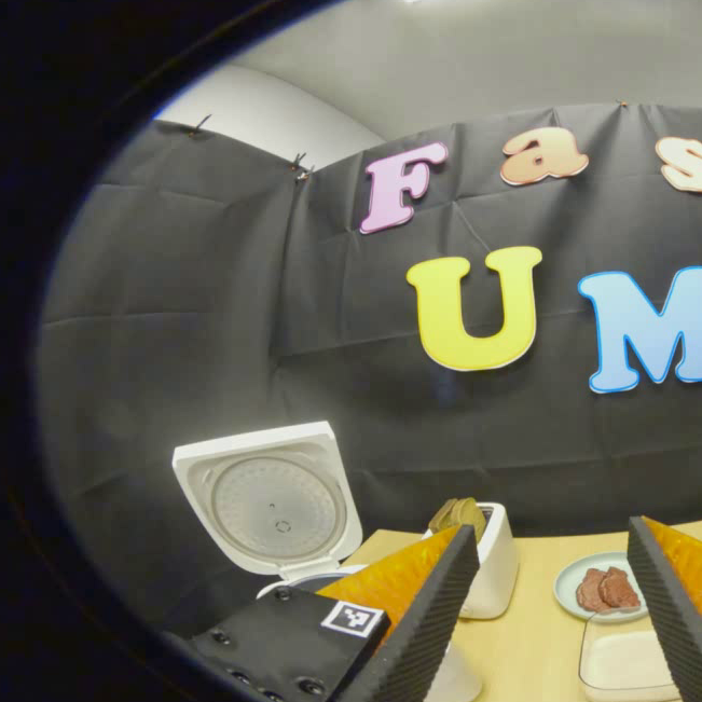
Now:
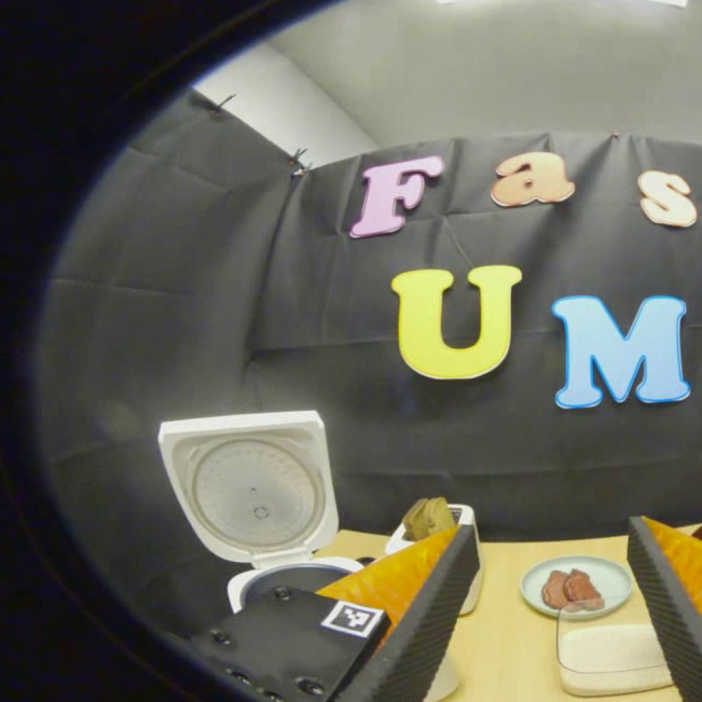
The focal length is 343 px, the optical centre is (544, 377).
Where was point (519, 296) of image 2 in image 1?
[541, 277]
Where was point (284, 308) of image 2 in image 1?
[302, 312]
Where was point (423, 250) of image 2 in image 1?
[436, 239]
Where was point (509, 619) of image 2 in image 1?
[540, 623]
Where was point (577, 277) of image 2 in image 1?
[602, 253]
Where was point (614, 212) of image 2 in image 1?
[634, 183]
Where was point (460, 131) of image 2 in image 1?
[463, 116]
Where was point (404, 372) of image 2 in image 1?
[430, 366]
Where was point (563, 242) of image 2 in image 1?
[583, 217]
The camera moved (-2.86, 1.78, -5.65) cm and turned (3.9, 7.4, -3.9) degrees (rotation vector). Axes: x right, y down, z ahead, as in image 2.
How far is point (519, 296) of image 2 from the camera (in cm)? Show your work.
Match in image 1: (541, 277)
Lens distortion: too large to triangulate
Estimated depth ≈ 89.0 cm
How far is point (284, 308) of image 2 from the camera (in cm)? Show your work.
Match in image 1: (302, 312)
Lens distortion: too large to triangulate
Estimated depth ≈ 84.6 cm
